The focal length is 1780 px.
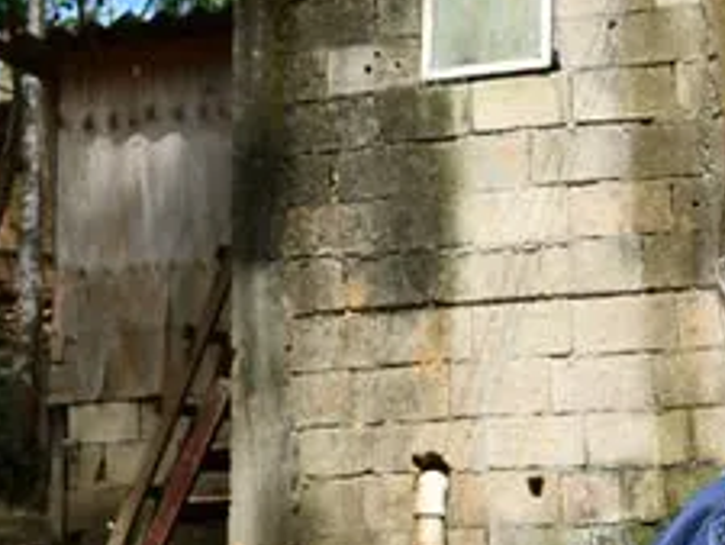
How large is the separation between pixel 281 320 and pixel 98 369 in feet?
8.95

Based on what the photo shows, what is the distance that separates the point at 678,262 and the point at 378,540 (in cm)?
190

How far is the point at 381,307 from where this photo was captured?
28.0 feet

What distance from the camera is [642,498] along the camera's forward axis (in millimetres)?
8031

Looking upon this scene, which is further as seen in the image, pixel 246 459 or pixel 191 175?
pixel 191 175

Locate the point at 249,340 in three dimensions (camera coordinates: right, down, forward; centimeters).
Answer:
(-56, 33, 876)

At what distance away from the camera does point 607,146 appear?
8243 mm

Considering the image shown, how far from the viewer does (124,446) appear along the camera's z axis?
433 inches

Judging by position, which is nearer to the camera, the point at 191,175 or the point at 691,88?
the point at 691,88

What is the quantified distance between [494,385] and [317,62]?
1.82 metres

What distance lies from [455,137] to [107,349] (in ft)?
11.5

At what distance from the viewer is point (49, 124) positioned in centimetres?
1156

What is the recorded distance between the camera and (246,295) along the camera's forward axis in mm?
8786

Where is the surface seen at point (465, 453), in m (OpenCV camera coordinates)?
(0.48, 0.84, 8.32)

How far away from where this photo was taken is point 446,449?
329 inches

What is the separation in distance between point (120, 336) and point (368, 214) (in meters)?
3.00

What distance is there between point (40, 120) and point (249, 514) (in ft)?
15.6

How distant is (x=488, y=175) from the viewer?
8.42 m

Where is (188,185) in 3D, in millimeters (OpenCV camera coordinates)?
(-1081, -539, 11001)

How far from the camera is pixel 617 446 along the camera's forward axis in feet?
26.5
